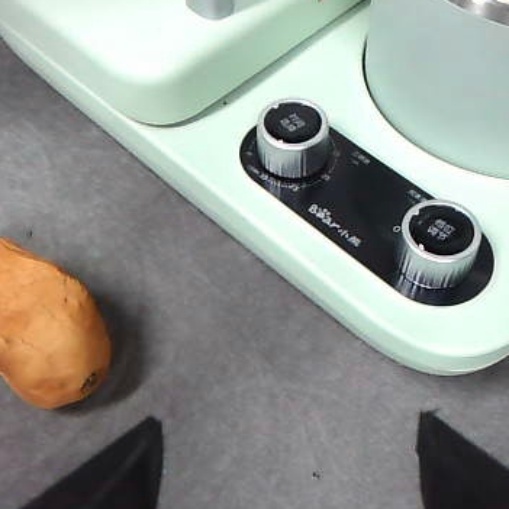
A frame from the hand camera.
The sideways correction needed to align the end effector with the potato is 11.2 centimeters left.
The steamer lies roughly 19.3 centimeters from the fingertips.
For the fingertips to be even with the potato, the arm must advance 14.9 centimeters.
